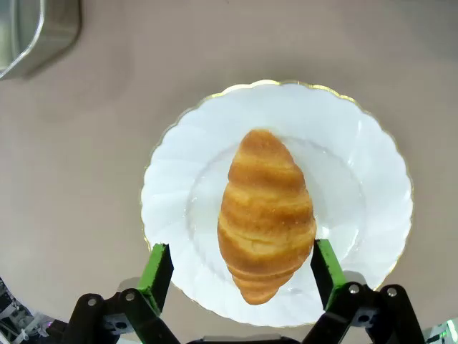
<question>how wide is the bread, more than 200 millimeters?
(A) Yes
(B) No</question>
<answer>B</answer>
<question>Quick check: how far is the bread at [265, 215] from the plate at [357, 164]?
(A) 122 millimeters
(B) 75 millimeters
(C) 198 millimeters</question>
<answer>B</answer>
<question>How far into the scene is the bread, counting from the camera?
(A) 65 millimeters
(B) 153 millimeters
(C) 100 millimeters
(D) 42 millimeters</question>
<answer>B</answer>
